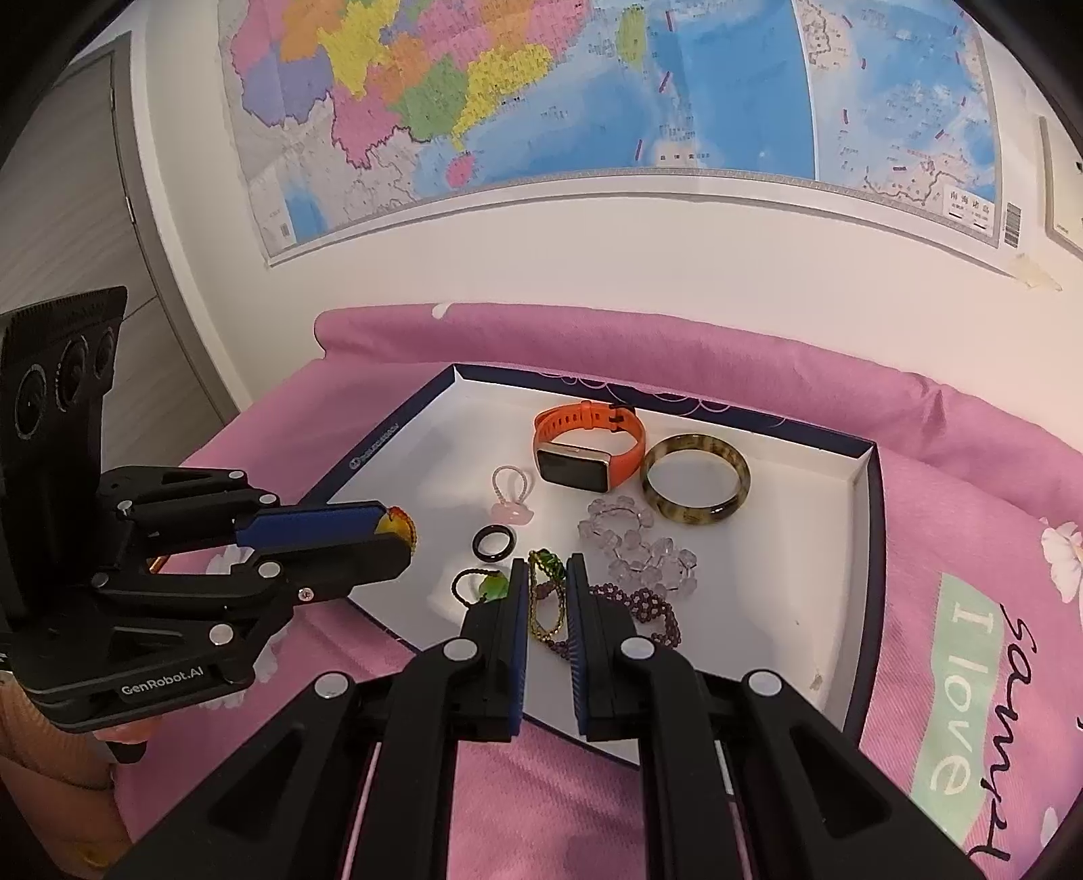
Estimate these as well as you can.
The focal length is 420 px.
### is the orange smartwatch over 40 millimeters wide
yes

